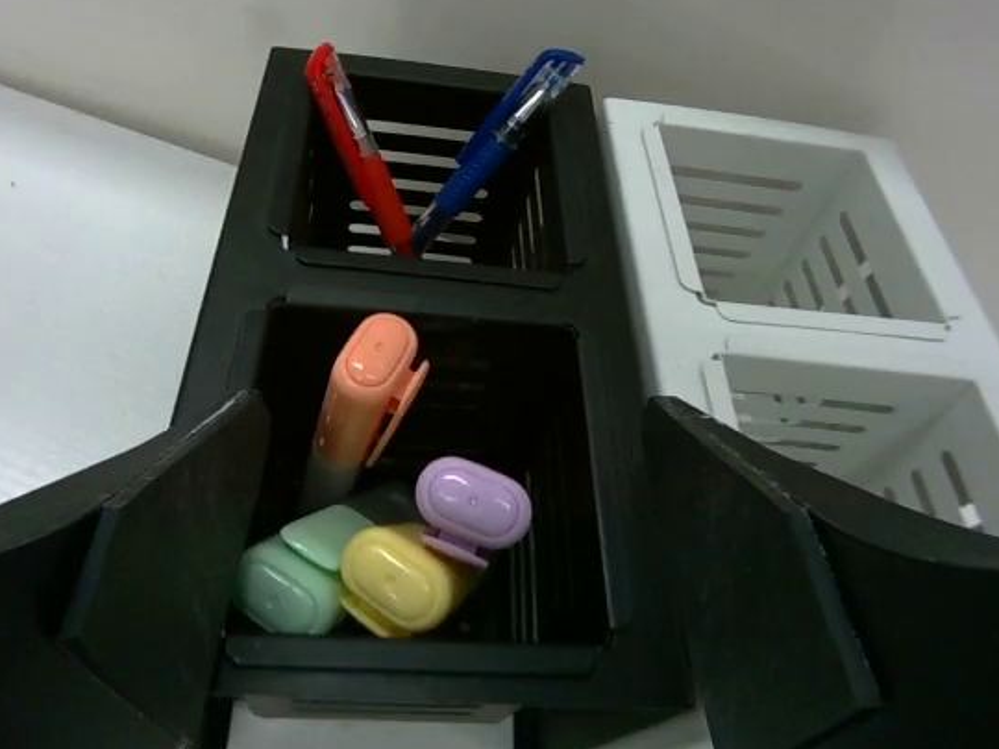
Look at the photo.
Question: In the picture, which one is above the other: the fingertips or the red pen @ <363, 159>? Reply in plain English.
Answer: In the picture, the red pen @ <363, 159> is above the fingertips.

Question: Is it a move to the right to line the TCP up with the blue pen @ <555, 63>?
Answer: Yes.

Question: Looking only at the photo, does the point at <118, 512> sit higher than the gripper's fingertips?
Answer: No.

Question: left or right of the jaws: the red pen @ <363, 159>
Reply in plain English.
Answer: Left for the red pen @ <363, 159>.

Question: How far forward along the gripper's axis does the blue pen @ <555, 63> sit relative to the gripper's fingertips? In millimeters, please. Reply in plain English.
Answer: 124 mm ahead.

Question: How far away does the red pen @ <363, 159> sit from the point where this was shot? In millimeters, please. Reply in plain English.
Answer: That's 230 mm.

